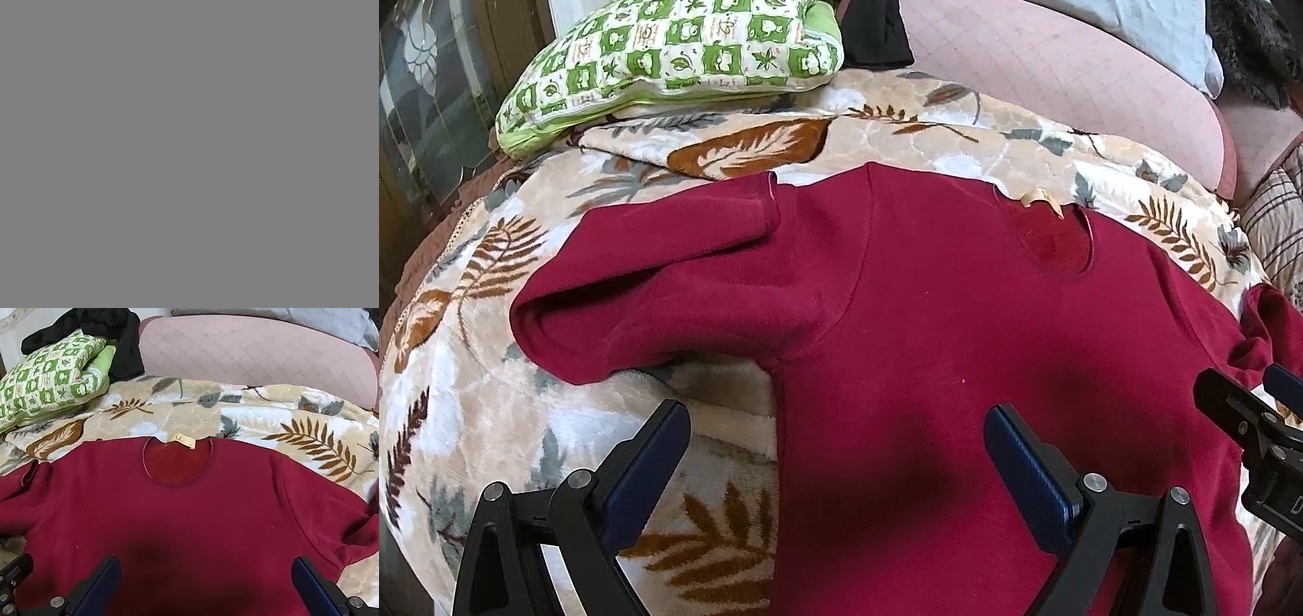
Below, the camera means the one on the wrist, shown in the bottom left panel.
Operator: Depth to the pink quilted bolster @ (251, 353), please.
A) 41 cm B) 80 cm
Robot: A
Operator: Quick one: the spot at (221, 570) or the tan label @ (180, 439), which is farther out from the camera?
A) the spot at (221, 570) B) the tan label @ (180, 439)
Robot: B
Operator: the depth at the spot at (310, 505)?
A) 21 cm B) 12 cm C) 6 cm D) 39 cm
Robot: A
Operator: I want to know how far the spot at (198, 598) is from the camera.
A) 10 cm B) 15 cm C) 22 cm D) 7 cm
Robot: B
